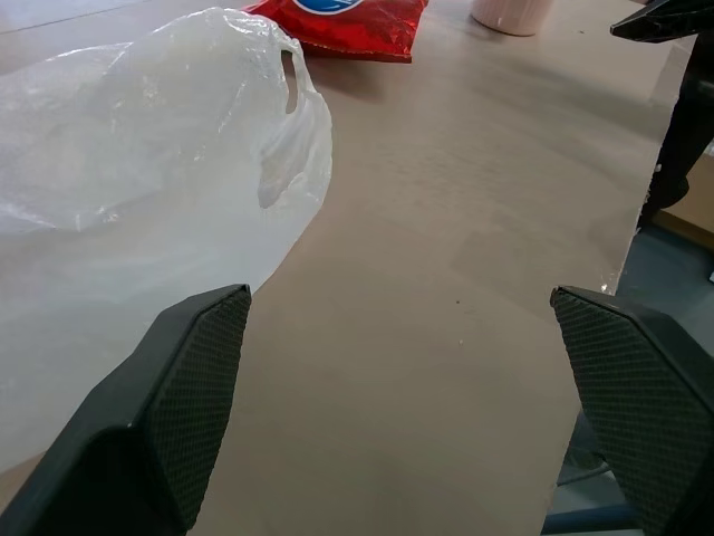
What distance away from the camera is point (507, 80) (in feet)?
1.117

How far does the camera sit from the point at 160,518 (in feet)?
0.204

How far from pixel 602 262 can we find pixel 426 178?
9.8cm

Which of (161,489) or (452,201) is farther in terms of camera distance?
(452,201)

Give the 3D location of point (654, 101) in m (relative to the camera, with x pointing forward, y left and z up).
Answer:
(0.358, -0.242, 0.139)

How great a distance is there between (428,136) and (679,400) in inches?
8.83

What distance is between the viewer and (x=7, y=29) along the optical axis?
0.258 metres

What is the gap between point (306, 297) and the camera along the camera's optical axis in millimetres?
164

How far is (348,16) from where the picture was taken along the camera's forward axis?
0.282m

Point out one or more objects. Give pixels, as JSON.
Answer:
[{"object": "bag", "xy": [145, 169]}]

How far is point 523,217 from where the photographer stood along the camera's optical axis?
22.7cm

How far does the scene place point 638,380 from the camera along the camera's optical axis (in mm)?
71

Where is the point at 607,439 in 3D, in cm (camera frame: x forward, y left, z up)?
(8.1, -4.6, -3.2)

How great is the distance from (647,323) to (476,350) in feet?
0.307

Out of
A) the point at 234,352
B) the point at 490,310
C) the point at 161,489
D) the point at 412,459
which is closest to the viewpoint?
the point at 161,489

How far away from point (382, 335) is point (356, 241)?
4.8 cm

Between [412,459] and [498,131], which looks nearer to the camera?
[412,459]

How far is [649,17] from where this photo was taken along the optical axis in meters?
0.276
